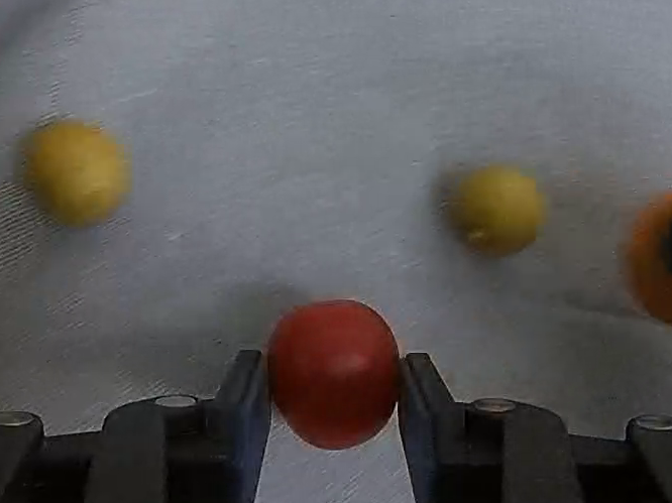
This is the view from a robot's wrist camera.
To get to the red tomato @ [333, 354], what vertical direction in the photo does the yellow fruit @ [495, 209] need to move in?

Down.

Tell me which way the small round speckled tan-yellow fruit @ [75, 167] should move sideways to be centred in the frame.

Right.

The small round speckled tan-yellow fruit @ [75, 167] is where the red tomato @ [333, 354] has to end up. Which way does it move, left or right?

Left.

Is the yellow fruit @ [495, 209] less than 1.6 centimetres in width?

No.

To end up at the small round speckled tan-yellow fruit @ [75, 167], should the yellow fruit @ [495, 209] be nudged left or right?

Left.

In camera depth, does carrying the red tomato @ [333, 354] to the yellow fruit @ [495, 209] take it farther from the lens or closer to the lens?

Farther.

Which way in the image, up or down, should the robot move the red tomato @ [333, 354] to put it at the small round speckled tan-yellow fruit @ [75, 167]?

Up.

